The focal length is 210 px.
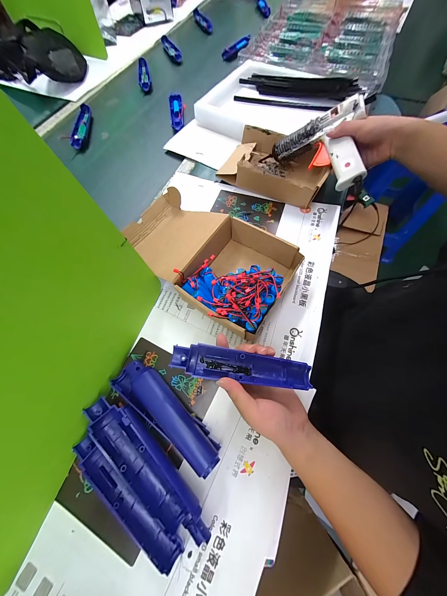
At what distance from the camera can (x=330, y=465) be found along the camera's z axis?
0.807 feet

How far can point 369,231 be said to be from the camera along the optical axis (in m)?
0.869

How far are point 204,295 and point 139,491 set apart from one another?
246 mm

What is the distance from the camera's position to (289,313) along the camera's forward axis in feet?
1.134

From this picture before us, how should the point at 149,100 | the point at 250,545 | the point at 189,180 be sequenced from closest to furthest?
the point at 250,545, the point at 189,180, the point at 149,100

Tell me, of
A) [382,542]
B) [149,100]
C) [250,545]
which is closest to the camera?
[382,542]

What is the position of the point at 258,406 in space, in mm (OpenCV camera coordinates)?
(39, 121, 234)

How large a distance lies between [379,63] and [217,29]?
0.624 metres

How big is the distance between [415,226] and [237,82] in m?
0.942

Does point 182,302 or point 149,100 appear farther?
point 149,100

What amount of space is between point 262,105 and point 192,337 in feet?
2.049

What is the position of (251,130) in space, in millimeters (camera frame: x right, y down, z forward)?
(64, -375, 473)

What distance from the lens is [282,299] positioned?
35.7 cm

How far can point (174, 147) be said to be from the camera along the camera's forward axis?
513 mm

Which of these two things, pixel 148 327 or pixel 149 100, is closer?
pixel 148 327

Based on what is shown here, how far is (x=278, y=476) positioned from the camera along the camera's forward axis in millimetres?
262

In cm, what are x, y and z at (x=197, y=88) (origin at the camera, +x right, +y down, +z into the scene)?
(-8.3, -67.8, 68.0)

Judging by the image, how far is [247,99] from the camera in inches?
21.66

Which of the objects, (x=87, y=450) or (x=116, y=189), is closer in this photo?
(x=87, y=450)

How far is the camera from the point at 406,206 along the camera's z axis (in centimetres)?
115.8

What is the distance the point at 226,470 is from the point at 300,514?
0.926 feet

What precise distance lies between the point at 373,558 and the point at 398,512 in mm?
52

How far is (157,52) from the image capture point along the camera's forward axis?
710 millimetres
